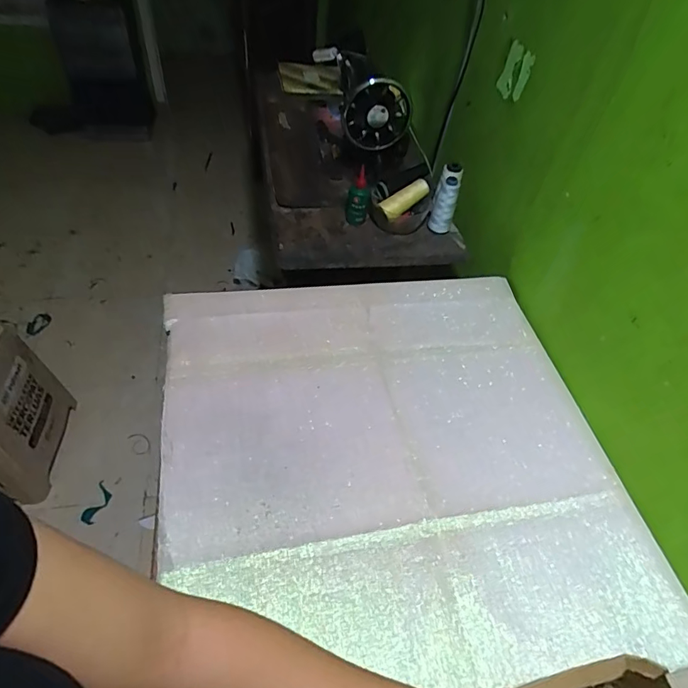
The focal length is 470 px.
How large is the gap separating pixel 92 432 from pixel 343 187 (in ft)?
3.54

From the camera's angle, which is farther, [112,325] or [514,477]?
[112,325]

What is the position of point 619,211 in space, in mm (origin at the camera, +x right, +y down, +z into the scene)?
(379, -182, 647)

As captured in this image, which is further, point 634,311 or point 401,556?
point 634,311

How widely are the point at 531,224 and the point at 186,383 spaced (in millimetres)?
644

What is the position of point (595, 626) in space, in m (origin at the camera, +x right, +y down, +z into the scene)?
(0.281, 0.316, 0.526)

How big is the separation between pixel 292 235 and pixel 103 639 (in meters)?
0.78

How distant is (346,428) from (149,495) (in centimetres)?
93.3

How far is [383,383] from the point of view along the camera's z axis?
0.73 m

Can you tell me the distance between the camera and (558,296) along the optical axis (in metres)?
0.77

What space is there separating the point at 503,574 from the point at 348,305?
0.46m

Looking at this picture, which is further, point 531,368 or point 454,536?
point 531,368

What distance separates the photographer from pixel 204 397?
2.224ft

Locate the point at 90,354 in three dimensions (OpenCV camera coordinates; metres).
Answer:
(-0.906, 0.037, 1.680)

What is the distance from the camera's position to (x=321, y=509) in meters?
0.58

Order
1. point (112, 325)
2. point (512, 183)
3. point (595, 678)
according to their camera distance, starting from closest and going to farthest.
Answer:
point (595, 678) → point (512, 183) → point (112, 325)

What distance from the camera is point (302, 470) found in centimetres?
61.4

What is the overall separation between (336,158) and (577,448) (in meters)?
0.82

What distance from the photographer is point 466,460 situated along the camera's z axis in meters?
0.65

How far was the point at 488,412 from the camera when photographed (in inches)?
27.85

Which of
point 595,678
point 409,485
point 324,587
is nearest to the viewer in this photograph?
point 595,678

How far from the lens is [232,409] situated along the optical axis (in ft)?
2.20

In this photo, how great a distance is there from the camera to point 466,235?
100.8 centimetres
